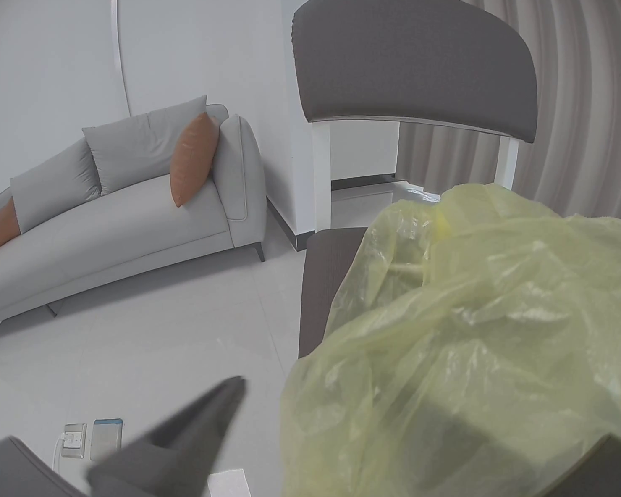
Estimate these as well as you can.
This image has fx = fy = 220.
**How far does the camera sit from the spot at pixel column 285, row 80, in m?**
0.70 m

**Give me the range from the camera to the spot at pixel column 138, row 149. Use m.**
0.95 m

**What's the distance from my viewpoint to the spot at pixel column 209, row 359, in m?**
0.59 m

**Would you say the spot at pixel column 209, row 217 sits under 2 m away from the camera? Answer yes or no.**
Yes

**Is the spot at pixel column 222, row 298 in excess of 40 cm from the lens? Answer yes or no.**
Yes

